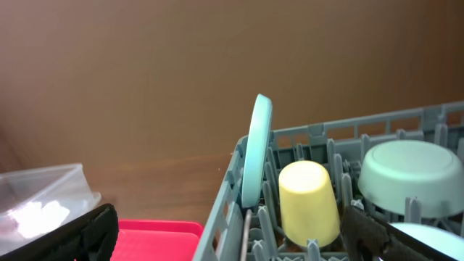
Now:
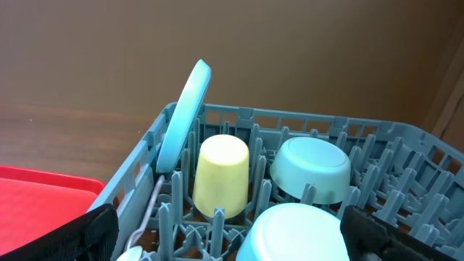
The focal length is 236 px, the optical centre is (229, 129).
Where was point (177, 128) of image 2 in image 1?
[253, 164]
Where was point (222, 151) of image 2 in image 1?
[300, 179]
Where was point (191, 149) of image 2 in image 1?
[270, 179]
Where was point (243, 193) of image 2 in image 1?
[334, 217]
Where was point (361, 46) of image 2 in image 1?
[435, 19]
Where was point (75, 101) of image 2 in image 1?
[162, 152]
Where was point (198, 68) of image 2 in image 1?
[259, 103]
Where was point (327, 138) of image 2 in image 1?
[421, 135]
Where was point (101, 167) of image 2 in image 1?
[194, 208]
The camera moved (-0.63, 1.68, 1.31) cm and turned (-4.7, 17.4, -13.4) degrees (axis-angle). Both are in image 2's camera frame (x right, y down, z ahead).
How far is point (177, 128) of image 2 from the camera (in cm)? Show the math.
Same point in image 1: (253, 164)
Lens distortion: small
Without the rotation = (253, 164) rotated by (4.7, -17.4, 13.4) degrees = (175, 141)
Shift in y = 141 − 128 = 13 px
Pixels from centre = 141 − 129 = 12 px
Depth = (focal length × move down − pixels from centre × move ahead) ÷ shift = (236 × 1.68 − 12 × 1.31) ÷ 13 = (396.48 − 15.72) ÷ 13 = 380.76 ÷ 13 = 29.3 cm
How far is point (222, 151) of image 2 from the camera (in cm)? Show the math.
Same point in image 1: (300, 179)
Lens distortion: small
Without the rotation = (300, 179) rotated by (4.7, -17.4, 13.4) degrees = (216, 164)
Shift in y = 164 − 151 = 13 px
Pixels from centre = 164 − 129 = 35 px
Depth = (focal length × move down − pixels from centre × move ahead) ÷ shift = (236 × 1.68 − 35 × 1.31) ÷ 13 = (396.48 − 45.85) ÷ 13 = 350.63 ÷ 13 = 27.0 cm
